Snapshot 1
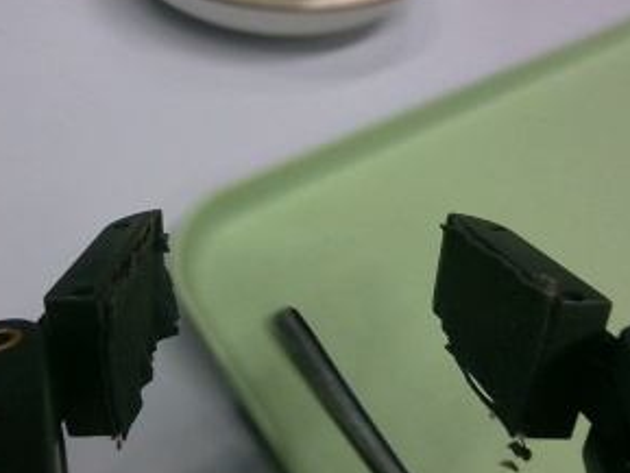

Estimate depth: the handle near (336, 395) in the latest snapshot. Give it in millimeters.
139

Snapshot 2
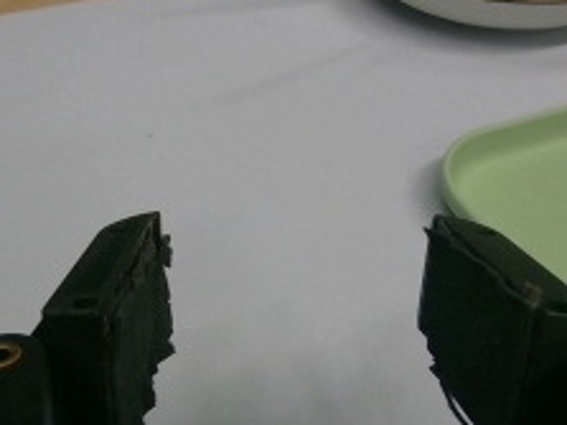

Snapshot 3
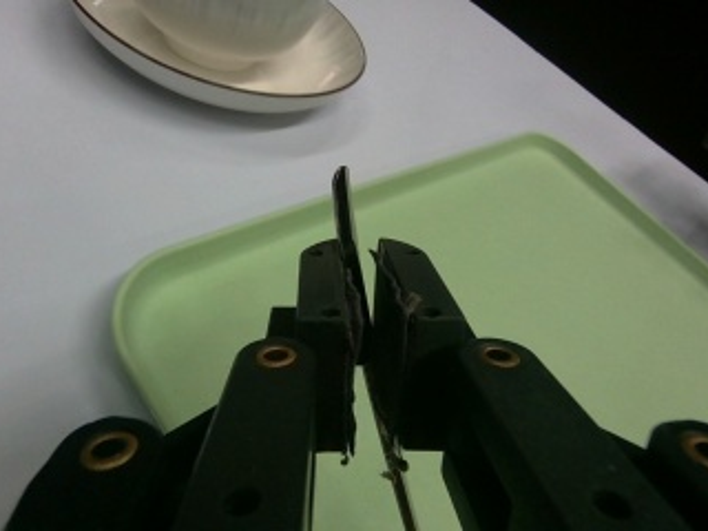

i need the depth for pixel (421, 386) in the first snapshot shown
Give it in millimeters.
148

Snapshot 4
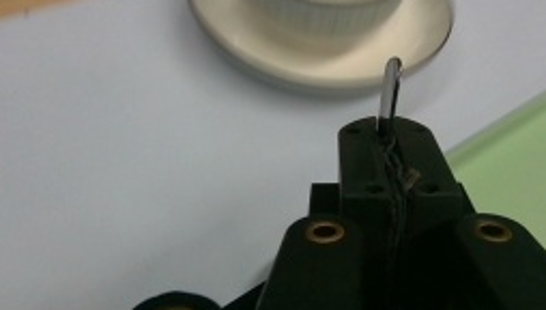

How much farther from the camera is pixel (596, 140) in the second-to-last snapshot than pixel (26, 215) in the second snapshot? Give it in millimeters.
265

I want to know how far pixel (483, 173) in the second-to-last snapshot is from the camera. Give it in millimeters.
341

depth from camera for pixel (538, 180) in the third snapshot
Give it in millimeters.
373

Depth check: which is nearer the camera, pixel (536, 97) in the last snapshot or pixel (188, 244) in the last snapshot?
pixel (188, 244) in the last snapshot

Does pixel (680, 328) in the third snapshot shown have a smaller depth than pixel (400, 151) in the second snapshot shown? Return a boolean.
false

